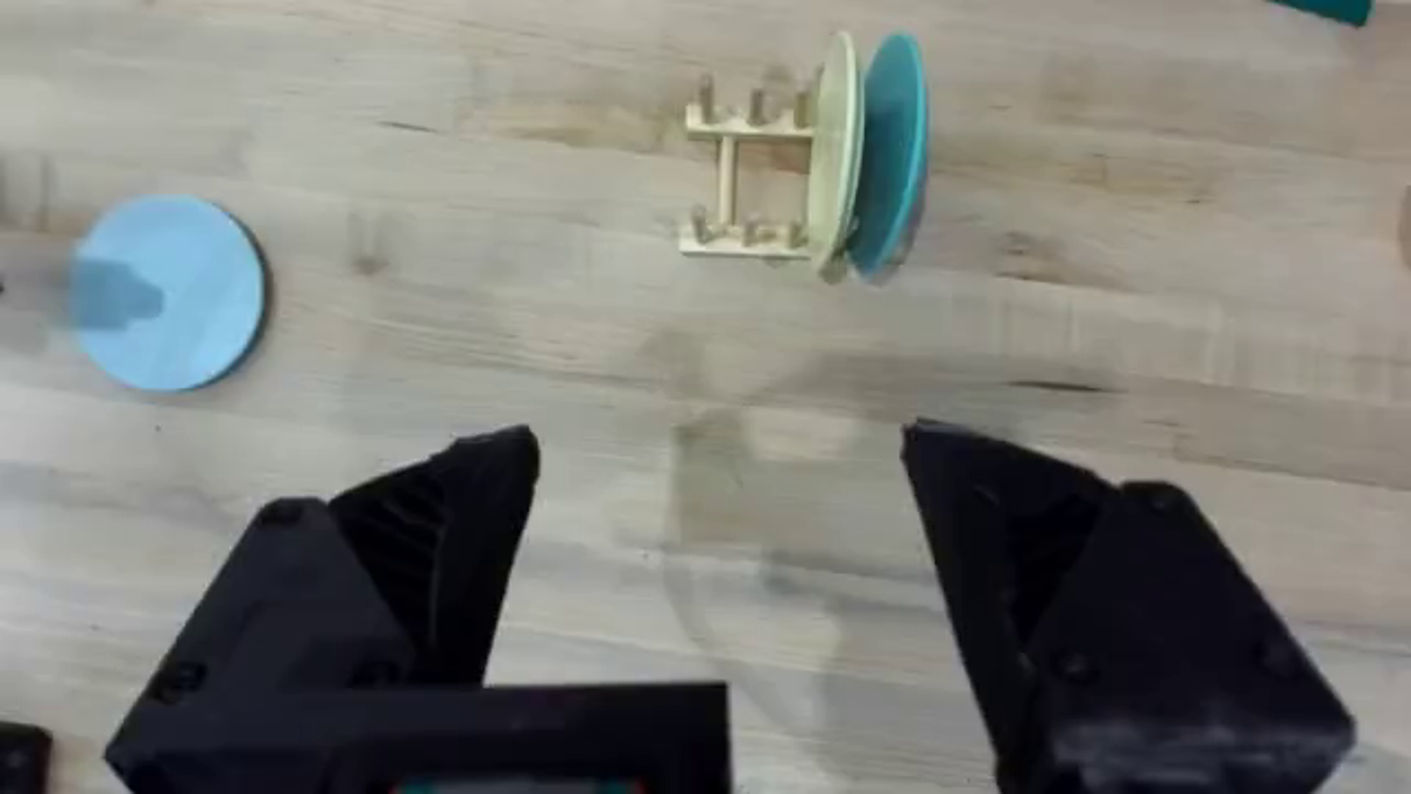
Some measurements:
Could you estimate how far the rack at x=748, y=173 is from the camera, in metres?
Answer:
About 0.465 metres
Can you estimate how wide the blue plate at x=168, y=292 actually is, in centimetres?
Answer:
About 11.9 centimetres
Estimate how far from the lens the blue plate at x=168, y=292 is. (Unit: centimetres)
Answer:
About 47.1 centimetres
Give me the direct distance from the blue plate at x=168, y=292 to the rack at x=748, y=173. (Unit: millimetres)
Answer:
About 346 millimetres
